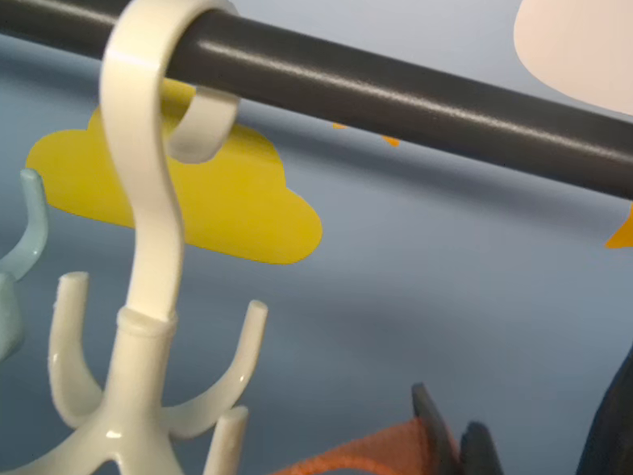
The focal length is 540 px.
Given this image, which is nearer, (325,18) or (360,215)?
(325,18)

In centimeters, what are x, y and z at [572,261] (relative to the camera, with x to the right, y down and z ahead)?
(23.4, 2.1, 46.6)

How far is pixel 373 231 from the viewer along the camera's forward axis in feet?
1.625

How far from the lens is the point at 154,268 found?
153 millimetres

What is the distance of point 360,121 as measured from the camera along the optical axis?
0.138m

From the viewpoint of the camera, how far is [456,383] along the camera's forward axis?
1.706ft

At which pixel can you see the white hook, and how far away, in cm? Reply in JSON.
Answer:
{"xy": [122, 431], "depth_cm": 17.6}

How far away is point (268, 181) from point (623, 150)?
0.396 meters

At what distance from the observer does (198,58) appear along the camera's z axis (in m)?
0.135

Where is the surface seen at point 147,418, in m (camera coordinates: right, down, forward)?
(-0.046, 0.047, 0.176)

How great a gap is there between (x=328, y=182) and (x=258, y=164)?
6.4 centimetres

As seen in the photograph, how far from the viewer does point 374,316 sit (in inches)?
20.38

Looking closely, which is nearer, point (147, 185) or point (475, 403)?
point (147, 185)

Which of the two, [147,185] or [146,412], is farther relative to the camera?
[146,412]

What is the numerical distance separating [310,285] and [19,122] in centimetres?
28.9

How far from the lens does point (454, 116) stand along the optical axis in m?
0.130

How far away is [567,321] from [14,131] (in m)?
0.525

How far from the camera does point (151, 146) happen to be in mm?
132
